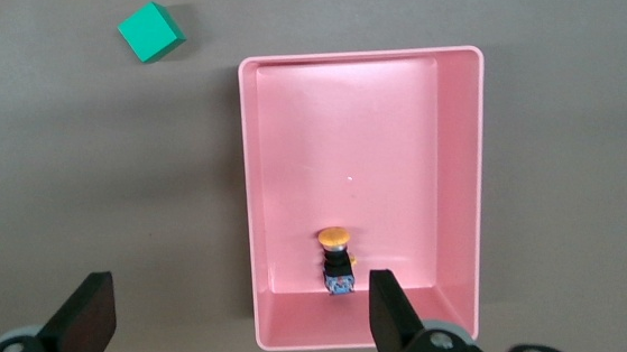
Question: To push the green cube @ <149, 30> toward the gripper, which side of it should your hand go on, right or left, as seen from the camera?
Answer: left

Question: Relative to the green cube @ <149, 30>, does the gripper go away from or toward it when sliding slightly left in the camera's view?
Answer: toward

